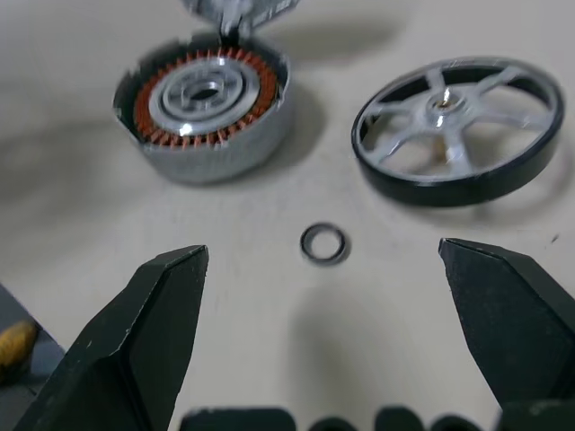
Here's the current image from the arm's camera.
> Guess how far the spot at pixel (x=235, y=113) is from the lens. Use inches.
6.8in or so.
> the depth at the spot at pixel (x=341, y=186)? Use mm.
Estimated at 171mm.
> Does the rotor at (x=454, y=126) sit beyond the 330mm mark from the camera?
Nope
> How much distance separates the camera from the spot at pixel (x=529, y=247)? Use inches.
I'd say 5.5in.
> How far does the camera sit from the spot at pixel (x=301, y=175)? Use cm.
Looks like 17.8cm.
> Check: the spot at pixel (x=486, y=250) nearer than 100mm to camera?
Yep
